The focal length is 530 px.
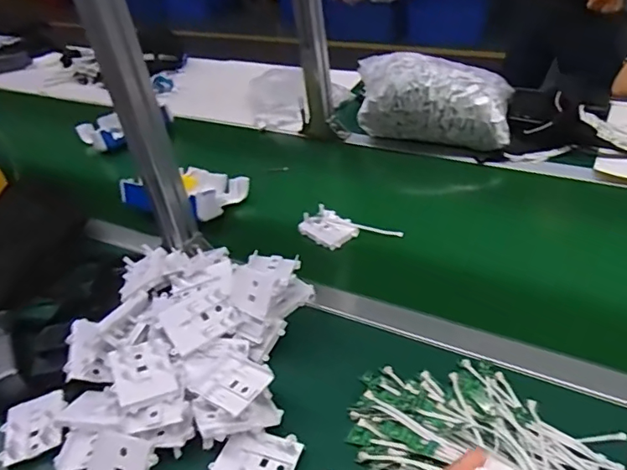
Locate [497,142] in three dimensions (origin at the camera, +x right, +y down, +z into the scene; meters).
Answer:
(0.329, -0.166, 0.920)

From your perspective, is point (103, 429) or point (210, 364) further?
point (210, 364)

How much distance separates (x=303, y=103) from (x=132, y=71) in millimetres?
496

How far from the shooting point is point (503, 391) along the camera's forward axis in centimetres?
56.5

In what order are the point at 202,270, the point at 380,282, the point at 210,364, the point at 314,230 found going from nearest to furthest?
1. the point at 210,364
2. the point at 202,270
3. the point at 314,230
4. the point at 380,282

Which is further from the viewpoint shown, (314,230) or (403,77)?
(403,77)

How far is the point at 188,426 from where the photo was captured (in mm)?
560

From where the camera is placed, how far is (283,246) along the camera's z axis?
99.9 centimetres

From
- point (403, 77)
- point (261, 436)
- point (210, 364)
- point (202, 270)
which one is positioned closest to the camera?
point (261, 436)

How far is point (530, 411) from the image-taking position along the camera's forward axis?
1.778ft

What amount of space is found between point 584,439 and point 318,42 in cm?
76.4

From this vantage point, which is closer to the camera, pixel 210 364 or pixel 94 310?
pixel 210 364

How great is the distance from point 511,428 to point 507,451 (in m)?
0.045

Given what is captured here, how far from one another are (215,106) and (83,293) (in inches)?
30.91

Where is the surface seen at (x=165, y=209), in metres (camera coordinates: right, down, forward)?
(-0.214, -0.038, 0.778)

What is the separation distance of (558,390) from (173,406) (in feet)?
1.358

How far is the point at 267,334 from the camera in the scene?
2.087ft

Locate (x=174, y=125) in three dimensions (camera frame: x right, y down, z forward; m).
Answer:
(-0.311, -0.248, 1.203)

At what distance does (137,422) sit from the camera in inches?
21.87

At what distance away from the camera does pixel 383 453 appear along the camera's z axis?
526mm

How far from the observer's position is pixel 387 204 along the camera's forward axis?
1069 mm

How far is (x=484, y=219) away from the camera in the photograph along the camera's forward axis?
103.3 cm

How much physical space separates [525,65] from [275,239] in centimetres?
116.0
